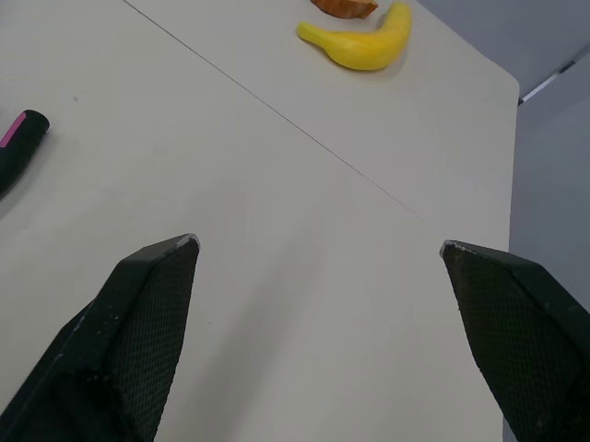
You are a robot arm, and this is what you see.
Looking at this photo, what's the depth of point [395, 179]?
321 millimetres

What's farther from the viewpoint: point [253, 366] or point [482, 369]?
point [253, 366]

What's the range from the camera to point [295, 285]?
225 millimetres

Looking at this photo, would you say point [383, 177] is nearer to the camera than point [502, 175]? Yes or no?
yes

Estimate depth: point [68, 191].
191 millimetres

